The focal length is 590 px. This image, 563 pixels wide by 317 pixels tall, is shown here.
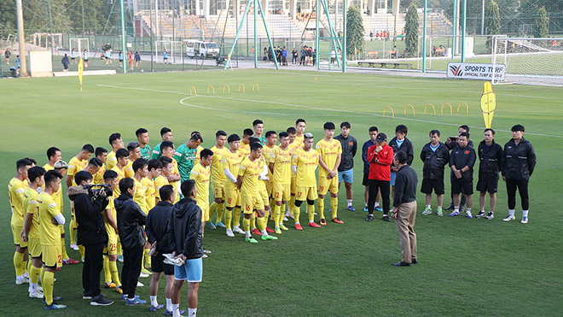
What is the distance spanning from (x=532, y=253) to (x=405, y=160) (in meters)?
2.95

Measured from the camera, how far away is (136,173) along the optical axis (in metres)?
9.32

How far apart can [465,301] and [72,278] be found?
615 cm

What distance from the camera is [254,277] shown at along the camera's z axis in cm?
945

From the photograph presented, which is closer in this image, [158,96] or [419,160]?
[419,160]

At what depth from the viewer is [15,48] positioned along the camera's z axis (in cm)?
7825

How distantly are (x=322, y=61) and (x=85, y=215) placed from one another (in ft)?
224

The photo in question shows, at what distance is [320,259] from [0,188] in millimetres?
9415

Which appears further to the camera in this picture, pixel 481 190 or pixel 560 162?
pixel 560 162

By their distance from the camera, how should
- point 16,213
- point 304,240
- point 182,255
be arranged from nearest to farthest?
point 182,255 < point 16,213 < point 304,240

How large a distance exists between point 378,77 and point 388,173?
39351 mm

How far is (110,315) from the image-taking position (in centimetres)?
816

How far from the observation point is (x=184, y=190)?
7586mm

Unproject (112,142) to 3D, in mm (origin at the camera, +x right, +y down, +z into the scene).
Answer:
(-3266, -313, 11297)

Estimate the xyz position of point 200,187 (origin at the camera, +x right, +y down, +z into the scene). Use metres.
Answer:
(-1.50, 0.54, 10.90)

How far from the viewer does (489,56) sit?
75062 mm

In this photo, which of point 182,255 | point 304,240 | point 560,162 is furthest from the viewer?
point 560,162

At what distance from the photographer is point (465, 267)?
9797 millimetres

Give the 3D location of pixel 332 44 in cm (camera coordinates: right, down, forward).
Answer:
(587, -1313, 6775)

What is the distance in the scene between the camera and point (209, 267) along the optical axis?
9945mm

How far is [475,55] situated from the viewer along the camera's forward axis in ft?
256

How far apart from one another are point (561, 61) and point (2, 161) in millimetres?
54107

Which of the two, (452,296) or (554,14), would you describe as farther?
(554,14)
